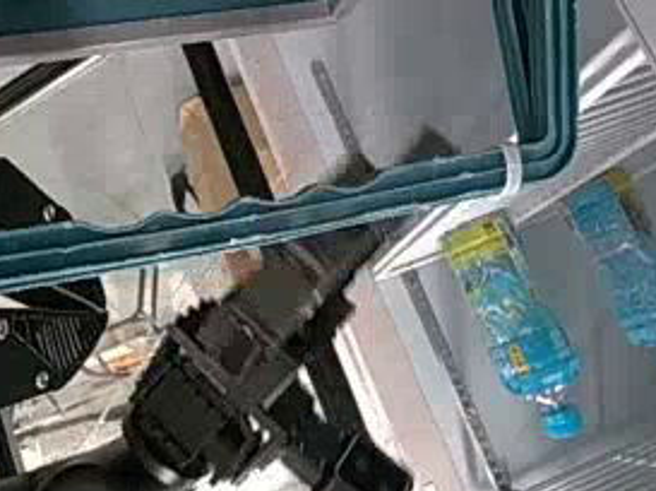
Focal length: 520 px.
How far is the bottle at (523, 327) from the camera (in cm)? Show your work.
Real size ≈ 6.0 cm
Edge pixels: (489, 345), (551, 313)
Apparent size = √((551 - 489)² + (345 - 313)²) = 70 px
Depth = focal length · real size / apparent size = 520 · 6.0 / 70 = 44.6 cm
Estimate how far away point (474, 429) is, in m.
0.594
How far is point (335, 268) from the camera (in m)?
0.215
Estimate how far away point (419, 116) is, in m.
0.639
